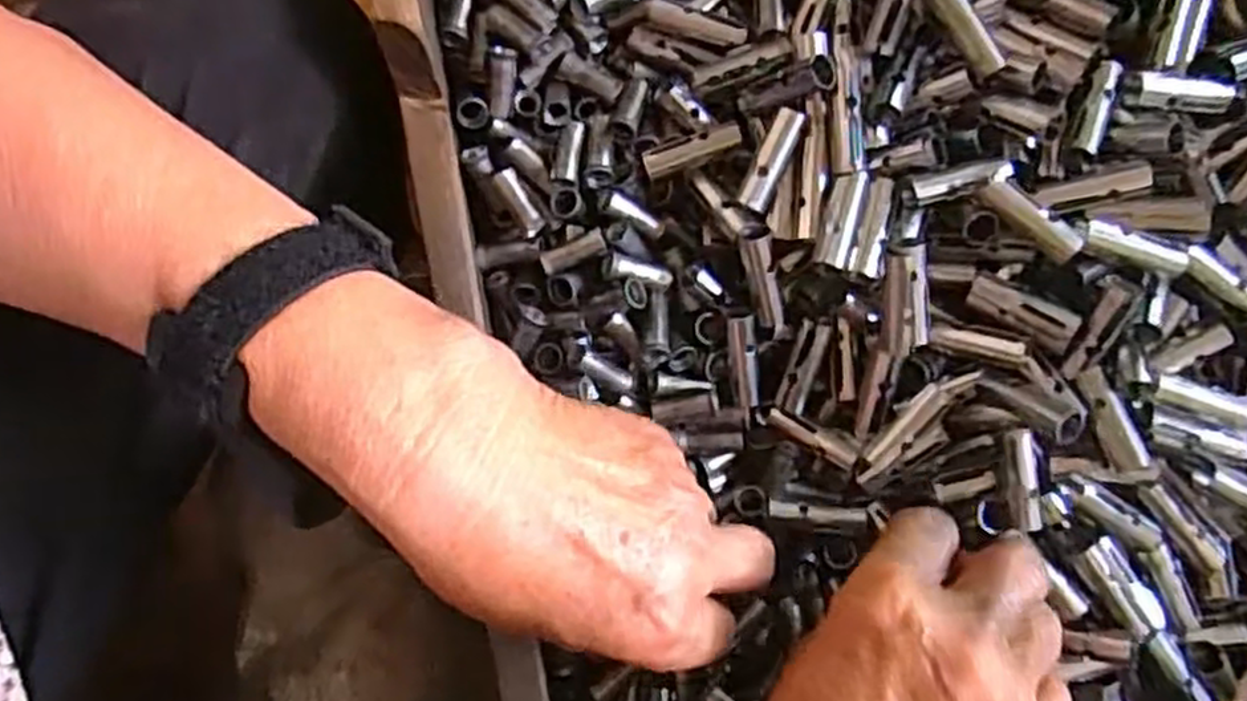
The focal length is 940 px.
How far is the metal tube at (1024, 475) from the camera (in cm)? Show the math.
Edges: (1019, 428), (1023, 533)
True span ≈ 3.6 cm
Apparent span = √((1023 - 1019)² + (533 - 428)²) = 105 px
Depth = focal length × true span / apparent span = 940 × 3.6 / 105 = 32.2 cm
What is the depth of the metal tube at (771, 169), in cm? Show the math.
Edges: (795, 109), (748, 211)
True span ≈ 3.9 cm
Apparent span = √((795 - 748)² + (211 - 109)²) = 112 px
Depth = focal length × true span / apparent span = 940 × 3.9 / 112 = 32.7 cm
